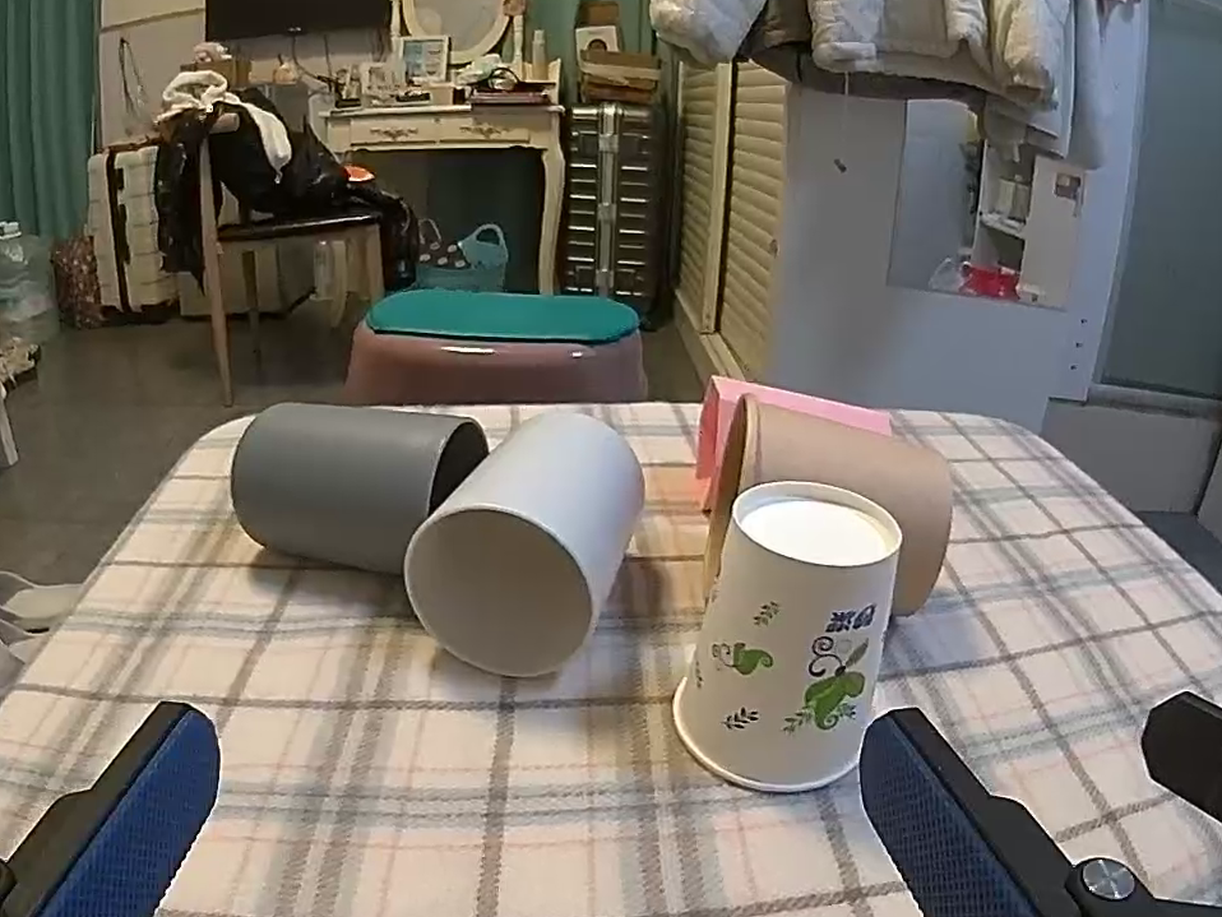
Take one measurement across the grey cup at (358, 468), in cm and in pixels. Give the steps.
Physical size ≈ 6.8 cm
Edges: (349, 565), (365, 407)
Apparent size = √((365 - 349)² + (565 - 407)²) = 159 px
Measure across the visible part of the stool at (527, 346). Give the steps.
Physical size ≈ 31.6 cm
Edges: (352, 346), (640, 346)
Apparent size = 640 - 352 = 288 px
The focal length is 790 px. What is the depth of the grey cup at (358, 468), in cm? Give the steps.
Depth = focal length · physical size / apparent size = 790 · 6.8 / 159 = 33.8 cm
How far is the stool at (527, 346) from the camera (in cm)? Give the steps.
Depth = focal length · physical size / apparent size = 790 · 31.6 / 288 = 86.7 cm
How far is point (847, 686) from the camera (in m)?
0.222
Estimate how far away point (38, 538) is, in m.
1.296
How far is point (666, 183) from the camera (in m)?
2.328
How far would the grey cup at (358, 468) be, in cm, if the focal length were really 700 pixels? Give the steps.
Depth = focal length · physical size / apparent size = 700 · 6.8 / 159 = 29.9 cm
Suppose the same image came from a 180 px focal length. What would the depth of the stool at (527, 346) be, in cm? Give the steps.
Depth = focal length · physical size / apparent size = 180 · 31.6 / 288 = 19.8 cm
